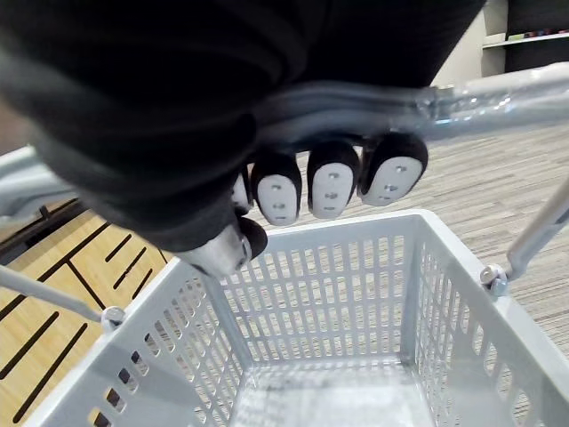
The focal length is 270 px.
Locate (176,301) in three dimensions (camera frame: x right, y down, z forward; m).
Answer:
(-0.097, 0.073, 0.254)

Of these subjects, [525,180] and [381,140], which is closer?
[381,140]

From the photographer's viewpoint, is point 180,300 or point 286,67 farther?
point 180,300

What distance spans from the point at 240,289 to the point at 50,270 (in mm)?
699

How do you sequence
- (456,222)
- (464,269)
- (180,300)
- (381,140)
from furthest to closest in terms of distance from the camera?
(456,222) → (180,300) → (464,269) → (381,140)

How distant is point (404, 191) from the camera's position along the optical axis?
90mm

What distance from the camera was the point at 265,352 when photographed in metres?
0.347

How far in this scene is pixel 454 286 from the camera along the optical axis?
0.186m

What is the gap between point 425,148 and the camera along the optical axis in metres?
0.077

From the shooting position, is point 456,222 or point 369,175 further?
point 456,222

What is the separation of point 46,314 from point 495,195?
168.9cm

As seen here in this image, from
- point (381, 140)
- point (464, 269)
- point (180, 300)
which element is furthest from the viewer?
point (180, 300)

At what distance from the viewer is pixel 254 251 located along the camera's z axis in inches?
4.04

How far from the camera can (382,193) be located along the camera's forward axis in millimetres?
90

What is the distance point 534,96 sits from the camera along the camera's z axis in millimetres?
63

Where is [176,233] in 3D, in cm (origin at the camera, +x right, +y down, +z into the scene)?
(-2.5, 0.2, 6.5)

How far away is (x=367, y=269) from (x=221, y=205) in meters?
0.251

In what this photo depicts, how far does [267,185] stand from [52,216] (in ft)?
3.105

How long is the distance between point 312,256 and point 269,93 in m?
0.245

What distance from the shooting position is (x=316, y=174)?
0.080 meters

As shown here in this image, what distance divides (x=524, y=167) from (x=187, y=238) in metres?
1.851

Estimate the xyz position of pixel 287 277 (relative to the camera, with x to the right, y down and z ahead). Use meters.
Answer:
(0.010, 0.062, 0.309)

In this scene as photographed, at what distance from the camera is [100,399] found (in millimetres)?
160
